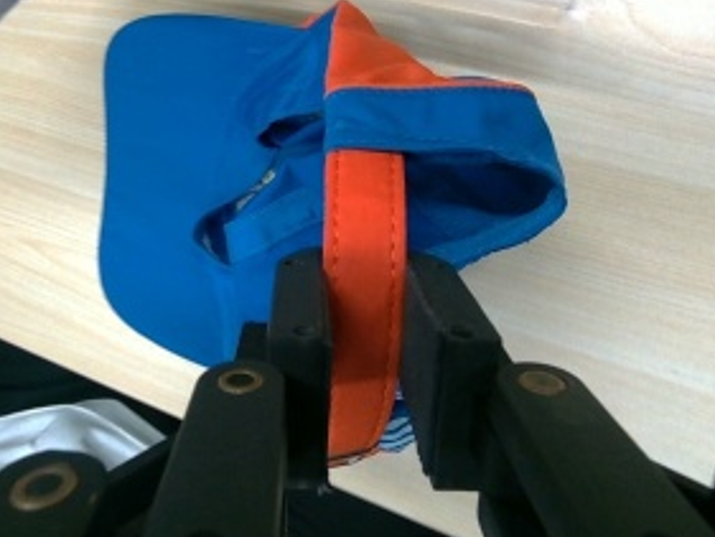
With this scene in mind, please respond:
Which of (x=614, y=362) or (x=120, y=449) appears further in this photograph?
(x=120, y=449)

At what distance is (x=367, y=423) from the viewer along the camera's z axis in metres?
0.115

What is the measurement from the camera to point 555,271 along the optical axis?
0.251 m

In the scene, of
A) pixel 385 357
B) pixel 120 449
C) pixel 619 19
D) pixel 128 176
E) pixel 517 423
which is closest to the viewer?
pixel 517 423

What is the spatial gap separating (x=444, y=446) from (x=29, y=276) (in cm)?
32.3

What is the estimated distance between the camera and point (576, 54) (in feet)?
0.777

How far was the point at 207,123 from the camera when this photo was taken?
0.884ft

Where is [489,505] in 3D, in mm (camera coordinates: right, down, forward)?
(18, 32, 77)

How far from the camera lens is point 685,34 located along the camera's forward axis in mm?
227

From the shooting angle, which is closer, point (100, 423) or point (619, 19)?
point (619, 19)

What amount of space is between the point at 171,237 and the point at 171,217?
0.011 m

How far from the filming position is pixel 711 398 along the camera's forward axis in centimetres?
24.4

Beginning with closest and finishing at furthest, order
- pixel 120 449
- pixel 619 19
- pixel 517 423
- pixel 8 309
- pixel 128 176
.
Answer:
pixel 517 423
pixel 619 19
pixel 128 176
pixel 8 309
pixel 120 449

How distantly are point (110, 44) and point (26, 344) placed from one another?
7.48 inches

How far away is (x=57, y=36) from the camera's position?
0.976ft

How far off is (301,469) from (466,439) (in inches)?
0.96

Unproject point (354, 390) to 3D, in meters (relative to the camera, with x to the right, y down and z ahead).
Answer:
(-0.001, 0.024, 0.109)

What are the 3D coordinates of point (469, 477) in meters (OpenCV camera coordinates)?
(0.016, 0.031, 0.084)

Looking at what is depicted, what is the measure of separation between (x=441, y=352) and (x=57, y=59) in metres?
0.317

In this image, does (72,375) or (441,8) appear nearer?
(441,8)

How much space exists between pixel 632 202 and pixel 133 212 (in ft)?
0.785

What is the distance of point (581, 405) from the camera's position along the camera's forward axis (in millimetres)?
69

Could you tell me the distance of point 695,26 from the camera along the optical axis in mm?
226
